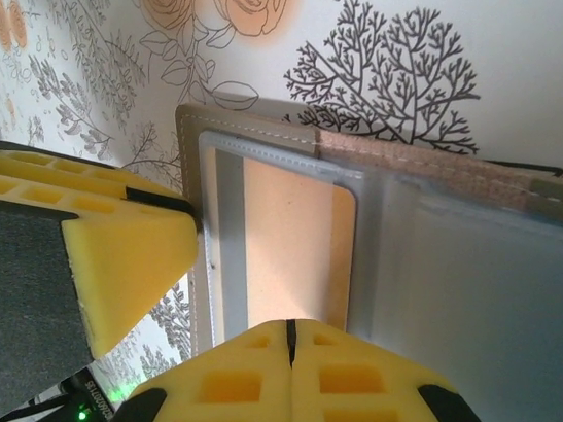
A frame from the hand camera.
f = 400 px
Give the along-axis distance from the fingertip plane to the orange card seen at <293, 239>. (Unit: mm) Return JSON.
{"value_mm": 19}
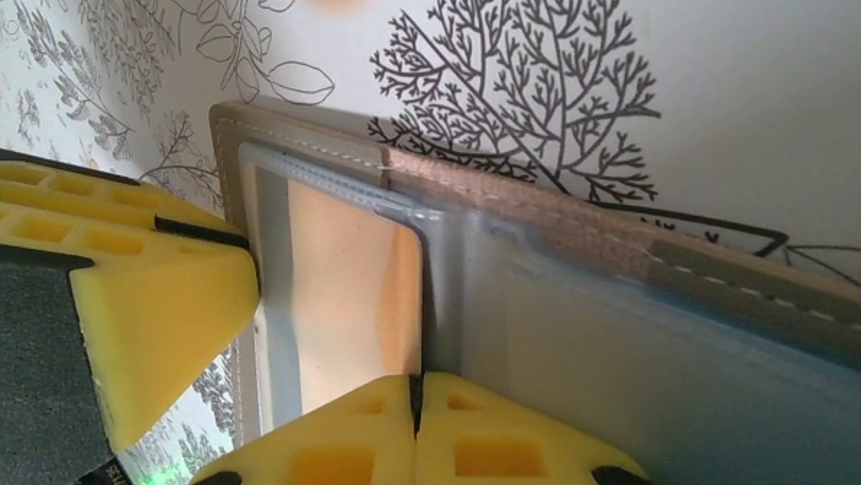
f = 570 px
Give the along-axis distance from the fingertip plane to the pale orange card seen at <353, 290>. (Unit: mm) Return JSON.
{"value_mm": 15}
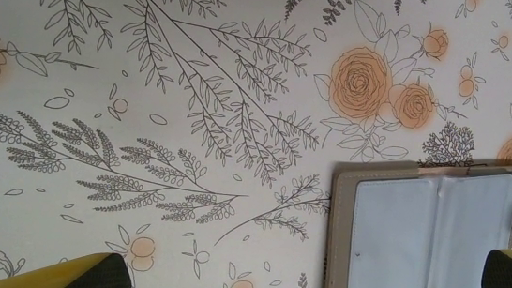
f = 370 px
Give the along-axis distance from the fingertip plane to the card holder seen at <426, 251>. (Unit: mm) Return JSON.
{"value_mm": 107}
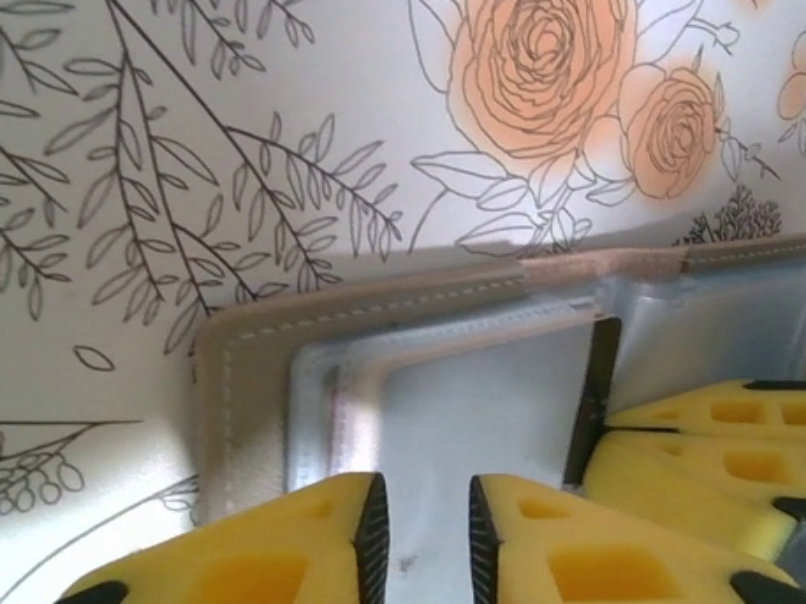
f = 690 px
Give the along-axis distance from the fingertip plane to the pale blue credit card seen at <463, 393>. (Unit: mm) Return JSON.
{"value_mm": 23}
